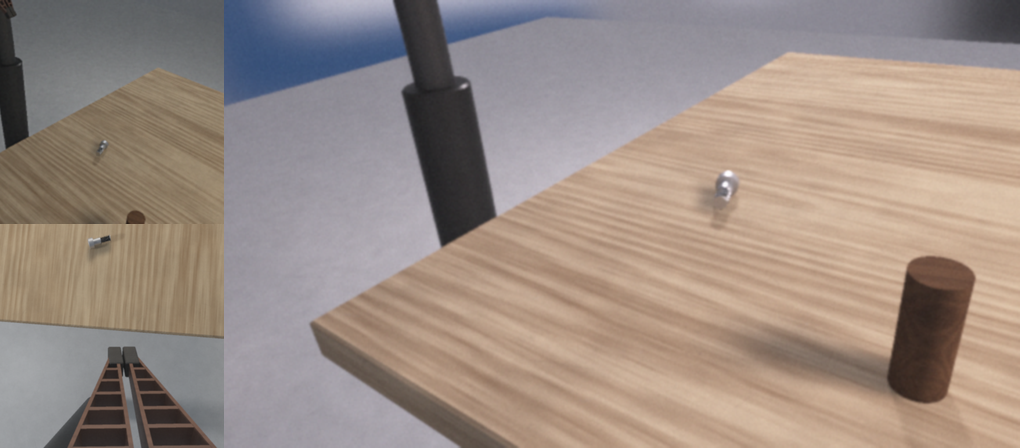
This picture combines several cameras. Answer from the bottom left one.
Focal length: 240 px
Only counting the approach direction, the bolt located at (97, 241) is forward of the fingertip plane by 30.8 centimeters.
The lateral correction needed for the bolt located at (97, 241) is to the left.
